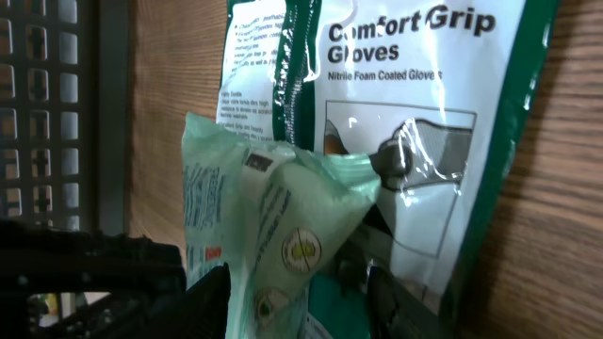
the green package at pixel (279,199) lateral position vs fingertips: 5 millimeters left
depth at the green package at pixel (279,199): 88 millimeters
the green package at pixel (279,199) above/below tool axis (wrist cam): 27 millimeters up
